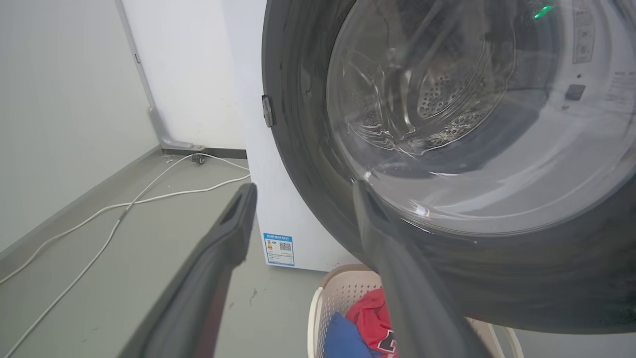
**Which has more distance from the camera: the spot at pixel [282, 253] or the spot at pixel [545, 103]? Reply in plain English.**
The spot at pixel [282, 253].

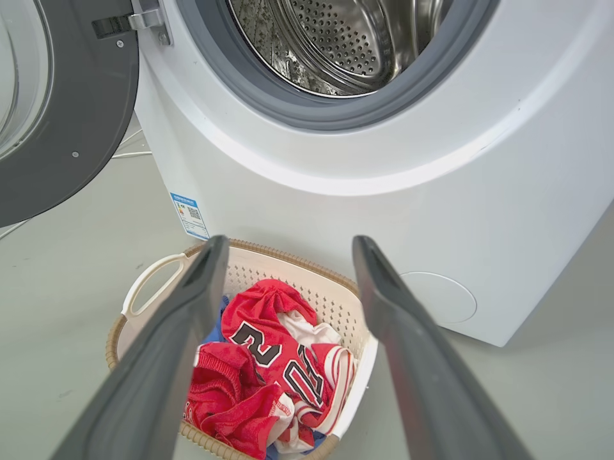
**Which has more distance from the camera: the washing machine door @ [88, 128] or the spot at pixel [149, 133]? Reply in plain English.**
The spot at pixel [149, 133].

